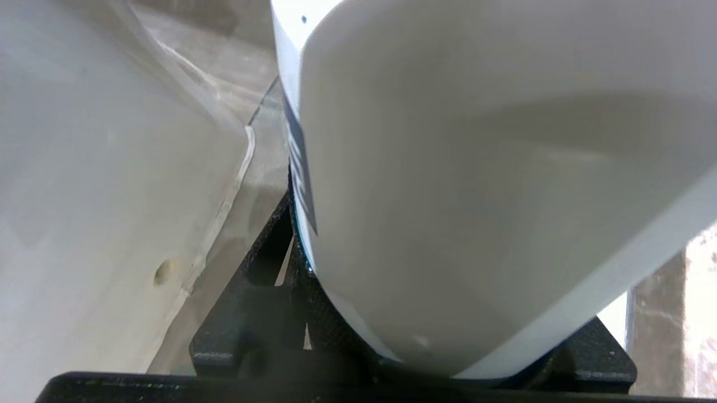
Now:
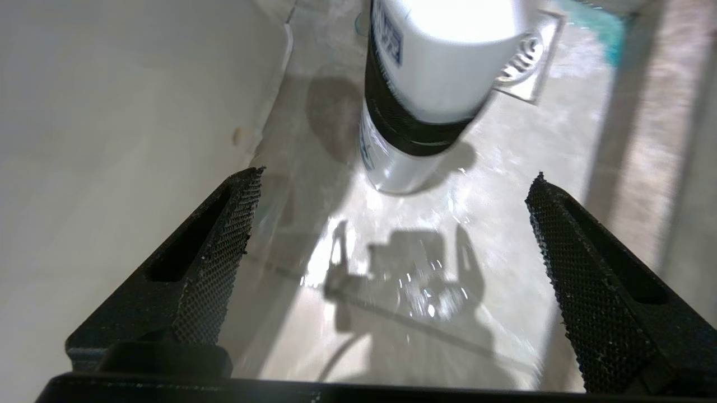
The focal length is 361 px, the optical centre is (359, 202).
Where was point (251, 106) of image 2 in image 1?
[190, 229]
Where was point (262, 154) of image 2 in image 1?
[202, 290]
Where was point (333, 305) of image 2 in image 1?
out of view
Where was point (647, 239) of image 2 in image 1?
out of view
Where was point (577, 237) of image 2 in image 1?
on the gripper
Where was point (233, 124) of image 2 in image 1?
[160, 256]
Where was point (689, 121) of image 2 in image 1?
out of view
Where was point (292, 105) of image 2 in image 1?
[247, 223]
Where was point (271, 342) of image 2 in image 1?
out of view
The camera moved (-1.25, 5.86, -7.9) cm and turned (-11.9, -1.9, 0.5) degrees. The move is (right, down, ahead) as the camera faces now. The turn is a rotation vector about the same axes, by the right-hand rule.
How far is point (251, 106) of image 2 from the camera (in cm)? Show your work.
In image 1: (190, 229)
Lens distortion: small
Without the rotation = (190, 229) rotated by (11.9, 1.9, -0.5) degrees = (203, 155)
Disparity in y = 155 - 106 = 49 px
Pixels from centre = 155 - 202 = -47 px
Depth = (focal length × move down - pixels from centre × move ahead) / disparity = (361 × 5.86 - (-47) × (-7.9)) / 49 = (2115.46 - 371.3) / 49 = 1744.16 / 49 = 35.6 cm
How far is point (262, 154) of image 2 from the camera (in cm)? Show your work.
In image 1: (202, 290)
Lens distortion: small
Without the rotation = (202, 290) rotated by (11.9, 1.9, -0.5) degrees = (221, 214)
Disparity in y = 214 - 154 = 60 px
Pixels from centre = 214 - 202 = 12 px
Depth = (focal length × move down - pixels from centre × move ahead) / disparity = (361 × 5.86 - 12 × (-7.9)) / 60 = (2115.46 - (-94.8)) / 60 = 2210.26 / 60 = 36.8 cm
